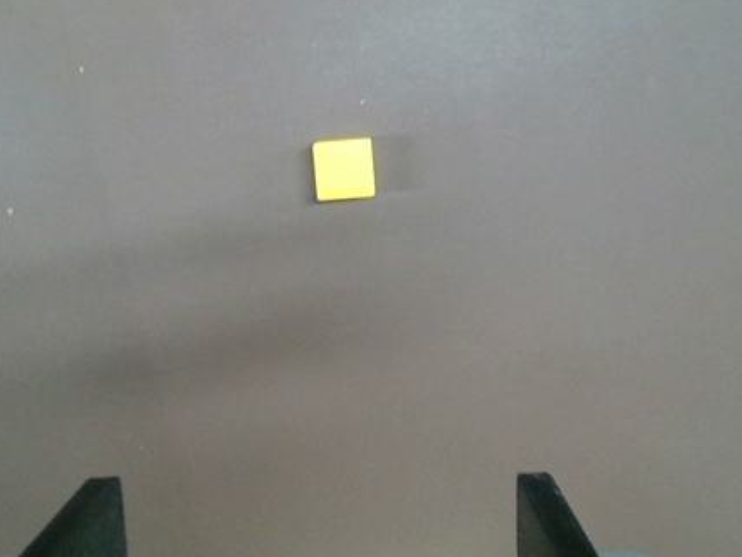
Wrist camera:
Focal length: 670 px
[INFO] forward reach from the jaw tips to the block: 42cm.
